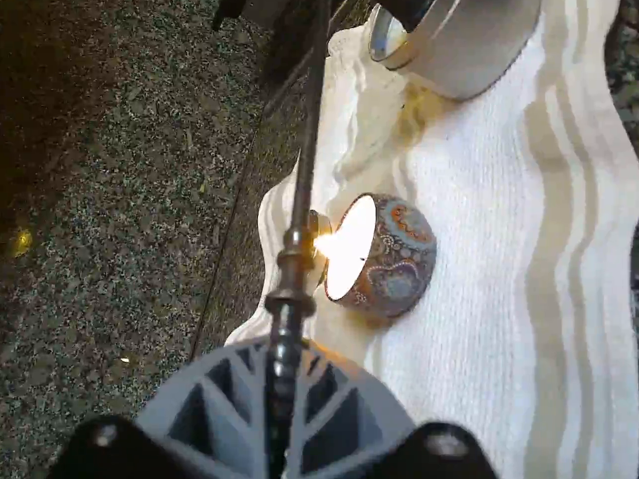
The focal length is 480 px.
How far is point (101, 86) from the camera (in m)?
0.760
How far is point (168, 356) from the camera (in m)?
0.664
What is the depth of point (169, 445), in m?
0.079
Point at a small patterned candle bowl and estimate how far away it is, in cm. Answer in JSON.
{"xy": [381, 251], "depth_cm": 21.7}
